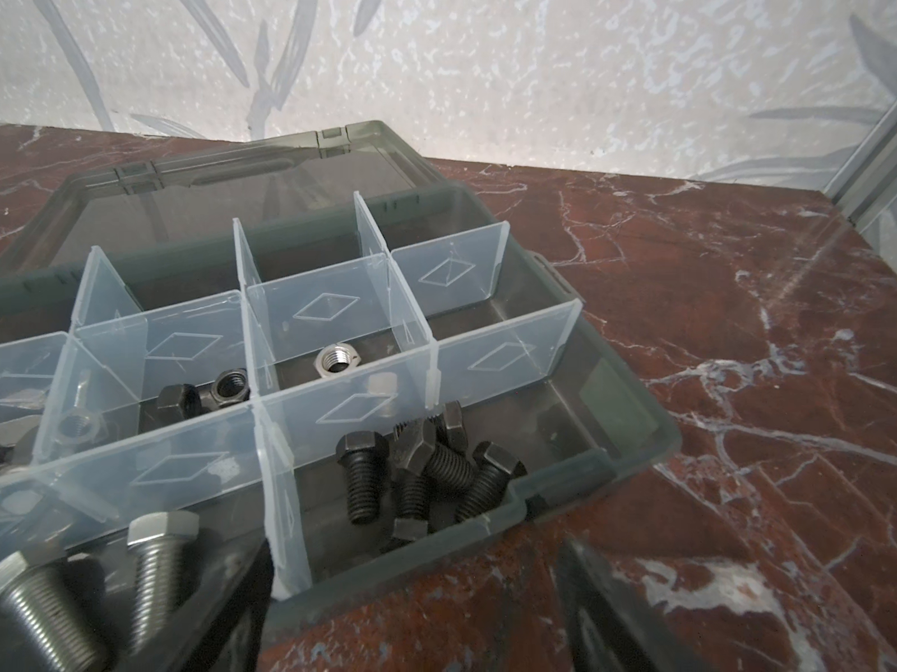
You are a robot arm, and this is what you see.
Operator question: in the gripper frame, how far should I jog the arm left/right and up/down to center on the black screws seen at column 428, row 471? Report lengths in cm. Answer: 1.0 cm to the right, 3.5 cm down
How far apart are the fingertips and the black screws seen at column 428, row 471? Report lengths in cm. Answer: about 7.2 cm
